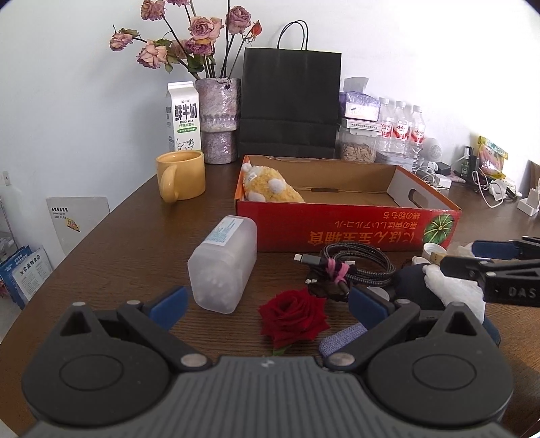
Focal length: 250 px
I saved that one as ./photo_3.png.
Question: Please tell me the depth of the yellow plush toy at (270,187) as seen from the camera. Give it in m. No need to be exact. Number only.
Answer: 0.31

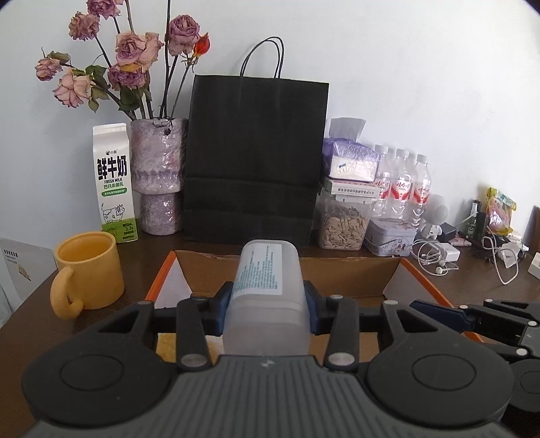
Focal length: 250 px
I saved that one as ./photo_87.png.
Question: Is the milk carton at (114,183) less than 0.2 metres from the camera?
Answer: No.

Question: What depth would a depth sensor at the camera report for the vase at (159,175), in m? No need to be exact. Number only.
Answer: 0.45

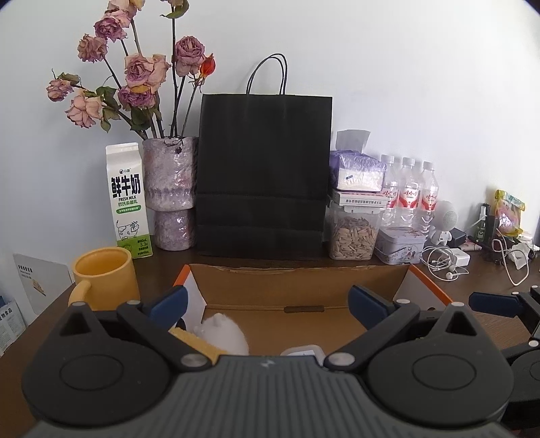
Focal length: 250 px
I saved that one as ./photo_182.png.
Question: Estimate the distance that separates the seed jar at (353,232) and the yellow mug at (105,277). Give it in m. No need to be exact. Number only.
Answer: 0.45

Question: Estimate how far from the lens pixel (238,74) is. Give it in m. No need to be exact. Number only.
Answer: 0.50

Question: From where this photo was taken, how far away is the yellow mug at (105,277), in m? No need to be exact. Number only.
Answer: 0.27

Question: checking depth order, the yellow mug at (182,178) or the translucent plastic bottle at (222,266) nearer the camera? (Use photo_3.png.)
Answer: translucent plastic bottle

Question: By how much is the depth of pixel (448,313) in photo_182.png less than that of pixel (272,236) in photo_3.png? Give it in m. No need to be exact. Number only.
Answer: 0.23

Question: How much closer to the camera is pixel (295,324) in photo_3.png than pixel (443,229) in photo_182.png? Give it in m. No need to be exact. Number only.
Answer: 0.37

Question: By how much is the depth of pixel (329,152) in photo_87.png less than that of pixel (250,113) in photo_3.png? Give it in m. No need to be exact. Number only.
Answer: 0.18

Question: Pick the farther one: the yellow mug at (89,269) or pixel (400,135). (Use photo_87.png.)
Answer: pixel (400,135)

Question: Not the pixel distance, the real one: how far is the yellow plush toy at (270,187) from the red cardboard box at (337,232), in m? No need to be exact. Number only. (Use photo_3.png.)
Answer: 0.10

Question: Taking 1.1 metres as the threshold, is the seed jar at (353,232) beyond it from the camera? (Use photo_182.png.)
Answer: No.

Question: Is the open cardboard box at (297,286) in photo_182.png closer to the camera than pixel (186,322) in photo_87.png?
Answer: No.

